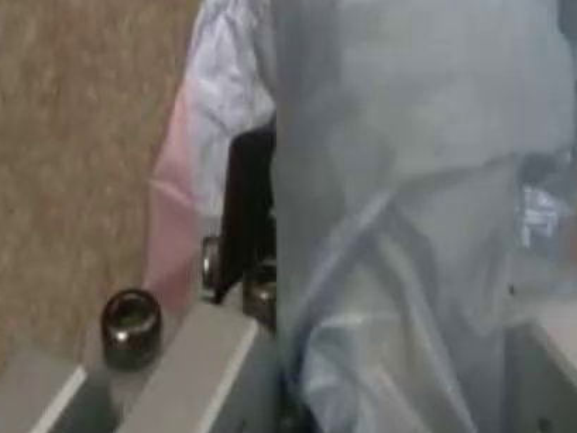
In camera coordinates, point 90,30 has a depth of 38.4 centimeters.
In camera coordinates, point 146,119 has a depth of 38.4 centimeters.
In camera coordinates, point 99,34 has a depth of 38.5 centimeters.
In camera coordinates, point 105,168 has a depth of 37.3 centimeters.
